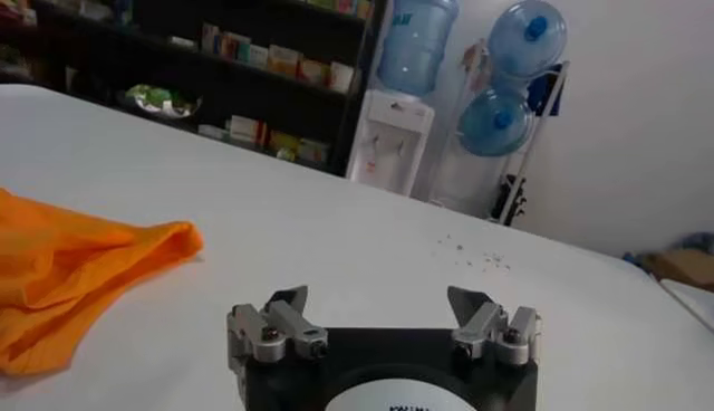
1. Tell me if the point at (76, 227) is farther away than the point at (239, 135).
no
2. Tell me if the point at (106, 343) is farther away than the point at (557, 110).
no
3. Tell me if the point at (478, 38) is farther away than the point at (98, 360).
yes
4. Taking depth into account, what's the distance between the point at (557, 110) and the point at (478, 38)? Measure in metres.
around 0.526 metres
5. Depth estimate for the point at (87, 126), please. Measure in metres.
around 0.593 metres
